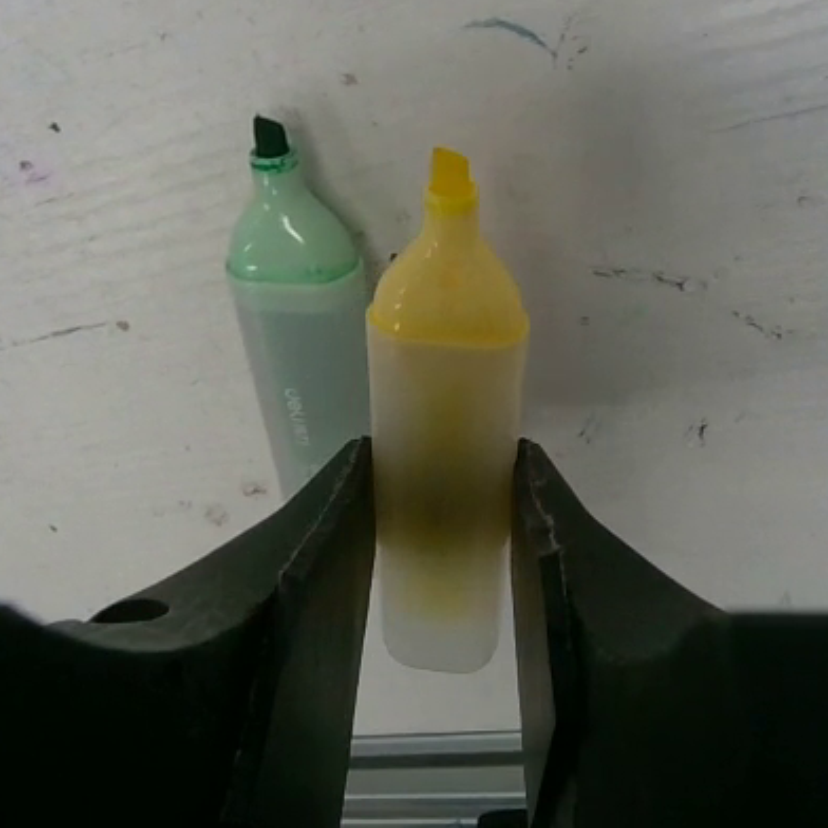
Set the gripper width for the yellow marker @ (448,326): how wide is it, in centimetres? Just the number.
2.3
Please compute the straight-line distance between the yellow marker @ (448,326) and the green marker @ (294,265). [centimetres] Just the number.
3.4
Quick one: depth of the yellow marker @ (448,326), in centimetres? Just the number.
11.5
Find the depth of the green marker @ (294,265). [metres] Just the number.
0.135
